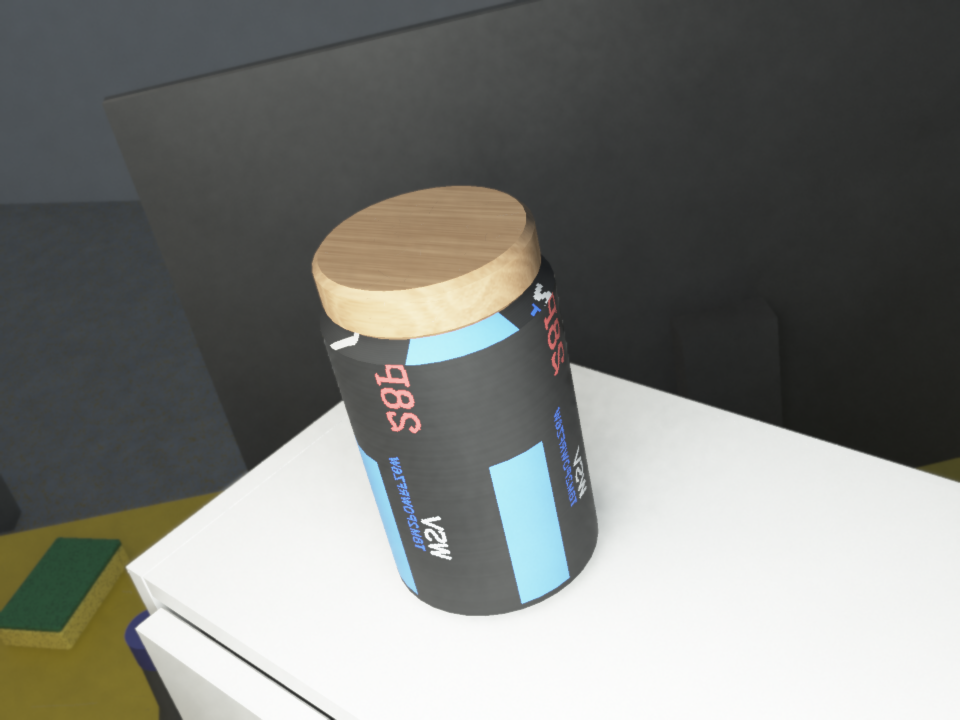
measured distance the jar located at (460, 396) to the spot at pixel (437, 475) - 3 cm.
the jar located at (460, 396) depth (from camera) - 29 cm.
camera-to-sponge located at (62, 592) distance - 93 cm.
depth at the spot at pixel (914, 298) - 66 cm.
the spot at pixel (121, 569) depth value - 98 cm.
